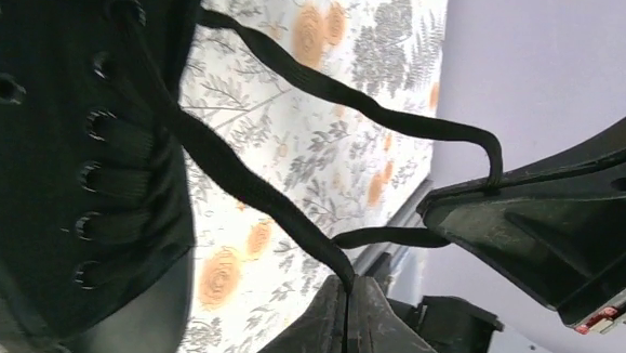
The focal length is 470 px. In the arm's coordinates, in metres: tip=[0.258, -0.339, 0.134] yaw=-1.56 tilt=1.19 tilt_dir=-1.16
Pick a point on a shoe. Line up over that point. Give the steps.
Shoe: pixel (56, 165)
Spot straight below the gripper: (172, 238)
Error right in the image ~ -0.032 m
Error up in the image ~ 0.039 m
Image right, in the arm's axes = (cos(yaw), sin(yaw)) = (cos(-1.56), sin(-1.56)) = (0.011, -1.000)
Image up, in the arm's axes = (-sin(yaw), cos(yaw)) = (1.000, 0.011)
Move = error right * image right + error up * image up = -0.032 * (0.011, -1.000) + 0.039 * (1.000, 0.011) = (0.039, 0.032) m
Goal = tip + move = (0.258, -0.339) + (0.039, 0.032) = (0.297, -0.307) m
Length of the move = sqrt(0.039**2 + 0.032**2) = 0.050 m
Lined up before the move (within 0.02 m)? 0.050 >= 0.02, so no
